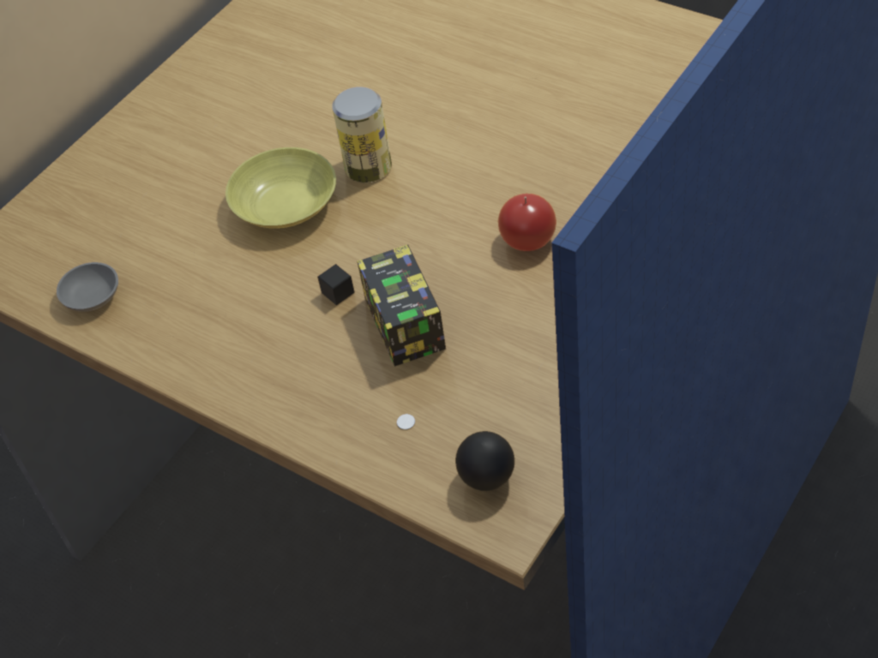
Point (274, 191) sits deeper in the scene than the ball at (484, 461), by 0.4 m.
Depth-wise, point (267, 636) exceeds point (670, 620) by 0.5 m.
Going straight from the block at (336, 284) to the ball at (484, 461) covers 0.4 m.
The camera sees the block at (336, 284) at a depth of 1.7 m.
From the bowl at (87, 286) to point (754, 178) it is 0.9 m.
